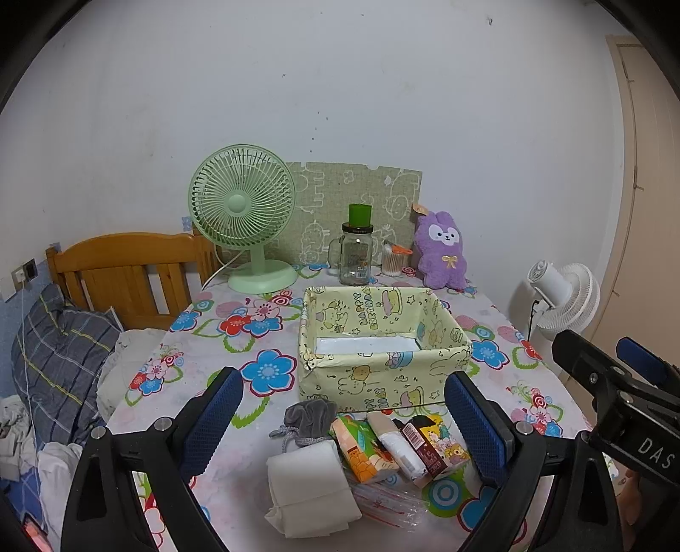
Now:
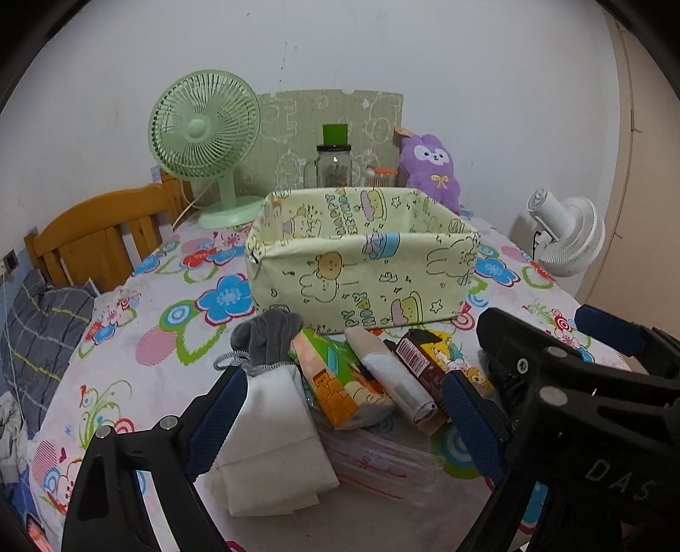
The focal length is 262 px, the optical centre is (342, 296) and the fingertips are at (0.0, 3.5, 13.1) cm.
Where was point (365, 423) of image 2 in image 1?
[379, 479]
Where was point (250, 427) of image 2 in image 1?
[303, 481]
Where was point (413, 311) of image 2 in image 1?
[417, 398]
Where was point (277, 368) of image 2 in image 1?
[321, 442]
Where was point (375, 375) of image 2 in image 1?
[387, 448]
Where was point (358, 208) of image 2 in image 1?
[379, 304]
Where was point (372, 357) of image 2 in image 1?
[386, 436]
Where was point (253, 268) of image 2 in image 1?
[305, 372]
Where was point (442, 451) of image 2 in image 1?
[428, 498]
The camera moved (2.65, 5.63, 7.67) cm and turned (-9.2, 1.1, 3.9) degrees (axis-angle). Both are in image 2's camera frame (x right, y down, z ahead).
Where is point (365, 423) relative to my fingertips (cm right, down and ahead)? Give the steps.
Match in image 1: (379, 479)
Lens distortion: too large to triangulate
Estimated depth ≈ 15.4 cm
Right of the camera ≈ 1.5 cm
Down from the camera ≈ 8.1 cm
From the fingertips = (right, down, depth) - fingertips = (1.5, 8.1, 15.4) - (0.0, 3.5, 13.1) = (1.5, 4.6, 2.3) cm
If I closed now, would that point be between the fingertips? no
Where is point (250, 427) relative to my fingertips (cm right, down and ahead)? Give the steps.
Match in image 1: (303, 481)
Lens distortion: too large to triangulate
Estimated depth ≈ 13.3 cm
Right of the camera ≈ -5.4 cm
Down from the camera ≈ 7.7 cm
From the fingertips = (right, down, depth) - fingertips = (-5.4, 7.7, 13.3) - (0.0, 3.5, 13.1) = (-5.4, 4.2, 0.2) cm
If I closed now, would that point be between the fingertips? no
